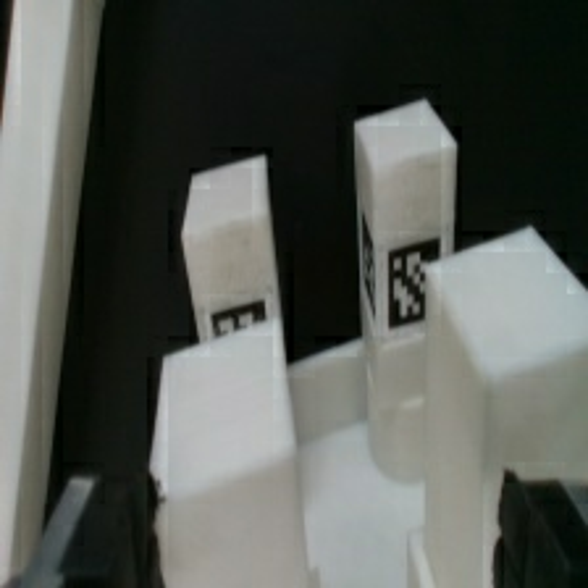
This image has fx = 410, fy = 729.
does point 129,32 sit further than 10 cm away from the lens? yes
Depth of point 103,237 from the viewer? about 19.6 cm
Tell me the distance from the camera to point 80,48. about 16.9 cm
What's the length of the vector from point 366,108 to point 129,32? about 11.2 cm
